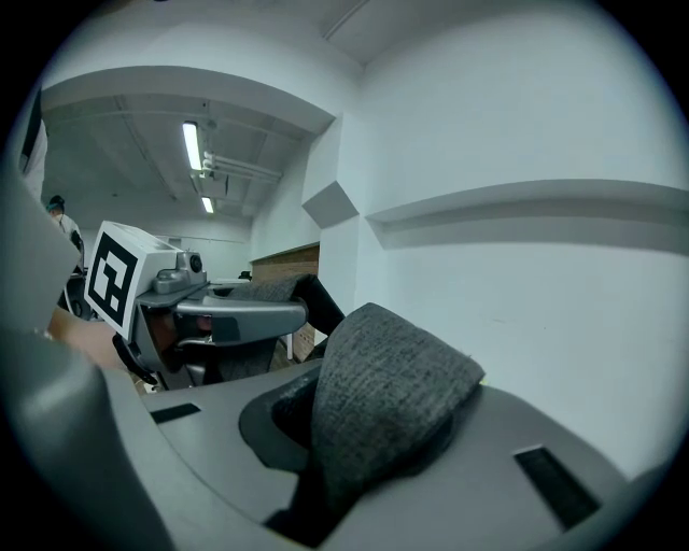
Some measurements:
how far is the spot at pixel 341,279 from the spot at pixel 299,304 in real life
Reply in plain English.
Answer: My estimate is 77.7 centimeters.
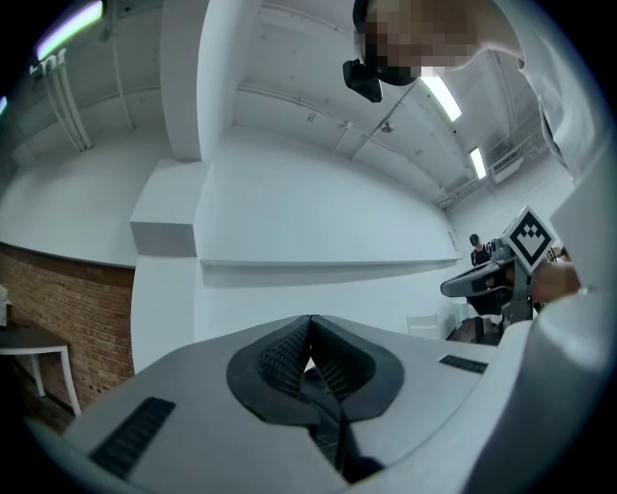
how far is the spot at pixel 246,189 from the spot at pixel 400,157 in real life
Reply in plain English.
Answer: My estimate is 249.5 centimeters.
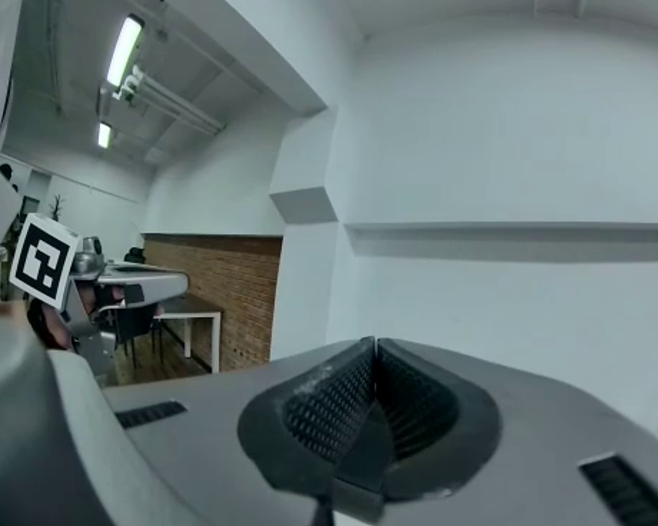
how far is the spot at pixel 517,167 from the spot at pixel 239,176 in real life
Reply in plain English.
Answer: My estimate is 217.7 centimeters.
